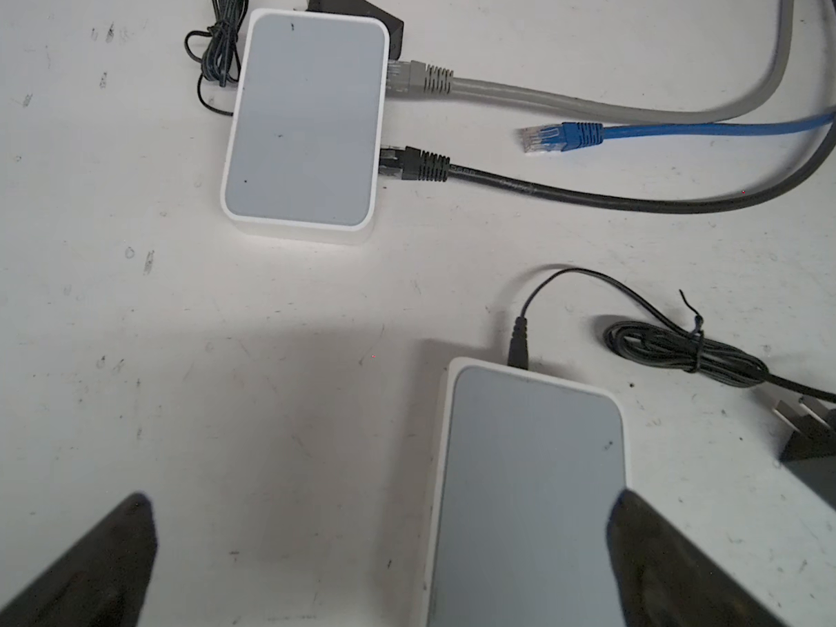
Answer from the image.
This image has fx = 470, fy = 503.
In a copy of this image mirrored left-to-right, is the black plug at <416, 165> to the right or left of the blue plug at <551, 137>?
Right.

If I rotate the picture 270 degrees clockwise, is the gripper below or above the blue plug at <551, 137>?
Below.

